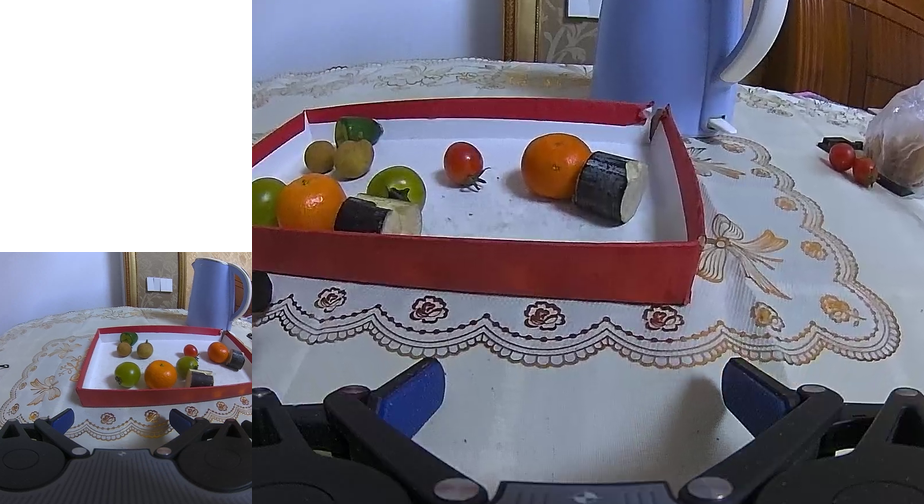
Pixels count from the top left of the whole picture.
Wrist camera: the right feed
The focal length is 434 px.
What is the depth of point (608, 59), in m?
0.35
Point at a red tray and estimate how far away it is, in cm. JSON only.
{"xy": [439, 264], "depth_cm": 16.9}
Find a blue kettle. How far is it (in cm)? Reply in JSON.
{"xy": [682, 2], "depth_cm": 28.9}
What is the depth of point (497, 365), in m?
0.15
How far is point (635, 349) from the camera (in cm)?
16.2
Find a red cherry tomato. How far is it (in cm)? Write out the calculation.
Position in the image: (464, 162)
Edges: (460, 187), (466, 142)
Size in the image = √((466 − 460)² + (187 − 142)²) = 45 px
True size ≈ 2.7 cm
Distance from the camera = focal length × true size / size in the image = 434 × 2.7 / 45 = 26.0 cm
